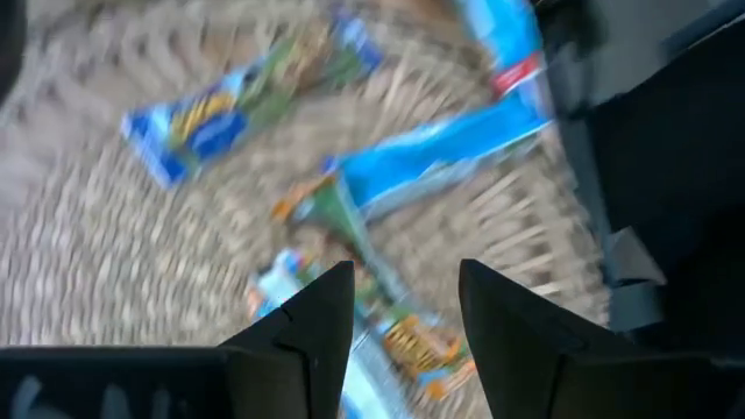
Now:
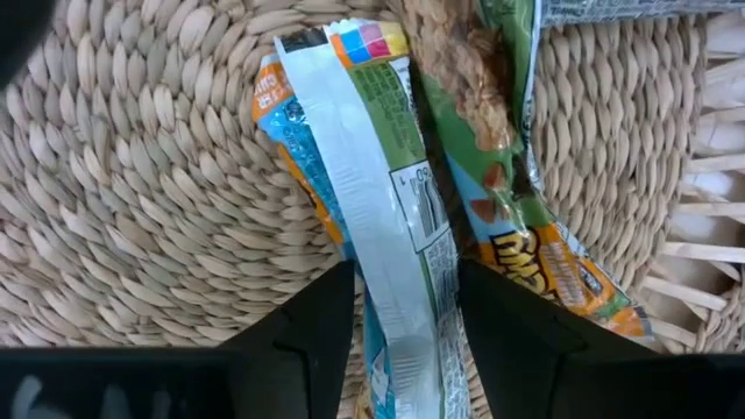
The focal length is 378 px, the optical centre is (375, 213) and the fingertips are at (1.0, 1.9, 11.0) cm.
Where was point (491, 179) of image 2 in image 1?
[372, 302]
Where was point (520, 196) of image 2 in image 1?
[389, 305]
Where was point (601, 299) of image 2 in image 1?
[454, 349]
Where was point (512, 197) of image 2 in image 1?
[385, 311]
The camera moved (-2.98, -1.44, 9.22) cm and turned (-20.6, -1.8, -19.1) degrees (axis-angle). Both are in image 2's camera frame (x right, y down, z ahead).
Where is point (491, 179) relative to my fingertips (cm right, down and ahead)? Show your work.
Match in image 1: (372, 302)
Lens distortion: small
Corrected for the turn = (372, 302) rotated by (20.6, 1.8, 19.1) degrees = (378, 163)
Parallax in x = 378 - 491 = -113 px
Pixels from centre = 378 - 375 = 3 px
Depth = (focal length · move right - pixels from centre · move ahead) / parallax = (378 · (-2.98) - 3 · 9.22) / (-113) = (-1126.44 - 27.66) / (-113) = -1154.1 / (-113) = 10.2 cm
Right of the camera = (x - centre x) · depth / focal length = (491 - 375) · 10.2 / 378 = 3.1 cm
Down from the camera = (y - centre y) · depth / focal length = (179 - 213) · 10.2 / 378 = -0.9 cm
Offset = (right, down, depth) - fingertips = (3.1, -0.9, 10.2) - (1.0, 1.9, 11.0) = (2.1, -2.8, -0.8) cm
Would closing now pinch that exact spot? no
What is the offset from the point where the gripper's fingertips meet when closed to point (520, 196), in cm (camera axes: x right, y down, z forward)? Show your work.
Match in image 1: (389, 305)
Lens distortion: small
Corrected for the turn = (389, 305) rotated by (20.6, 1.8, 19.1) degrees = (393, 171)
Parallax in x = 393 - 520 = -127 px
Pixels from centre = 393 - 375 = 18 px
Depth = (focal length · move right - pixels from centre · move ahead) / parallax = (378 · (-2.98) - 18 · 9.22) / (-127) = (-1126.44 - 165.96) / (-127) = -1292.4 / (-127) = 10.2 cm
Right of the camera = (x - centre x) · depth / focal length = (520 - 375) · 10.2 / 378 = 3.9 cm
Down from the camera = (y - centre y) · depth / focal length = (196 - 213) · 10.2 / 378 = -0.5 cm
Offset = (right, down, depth) - fingertips = (3.9, -0.5, 10.2) - (1.0, 1.9, 11.0) = (2.9, -2.4, -0.8) cm
Would closing now pinch that exact spot? no
